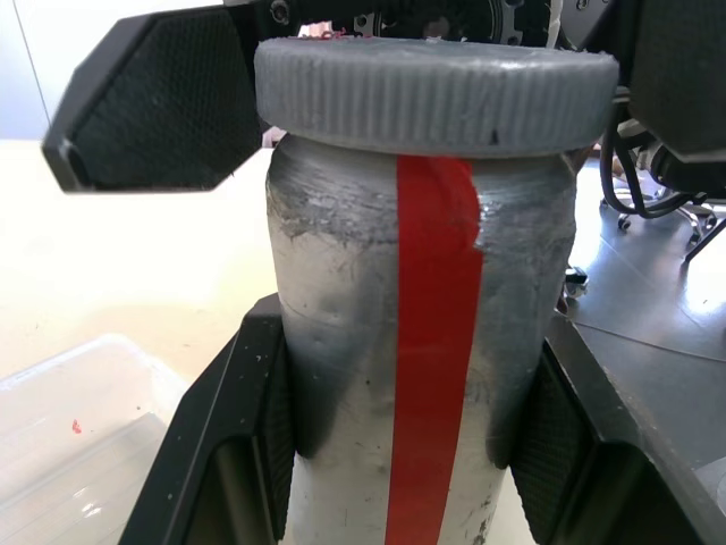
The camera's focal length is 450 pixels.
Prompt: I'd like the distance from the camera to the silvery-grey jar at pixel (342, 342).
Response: Roughly 6.2 centimeters from the viewpoint.

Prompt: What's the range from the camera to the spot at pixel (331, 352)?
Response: I'd estimate 6.4 centimeters.

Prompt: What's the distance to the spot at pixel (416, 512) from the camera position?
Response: About 7.5 centimeters from the camera.

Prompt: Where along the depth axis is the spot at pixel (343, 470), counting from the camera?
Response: Its depth is about 7.3 centimeters.

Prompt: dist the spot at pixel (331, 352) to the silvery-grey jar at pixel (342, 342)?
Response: Looks like 0.3 centimeters.

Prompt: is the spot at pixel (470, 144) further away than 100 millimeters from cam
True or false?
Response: false

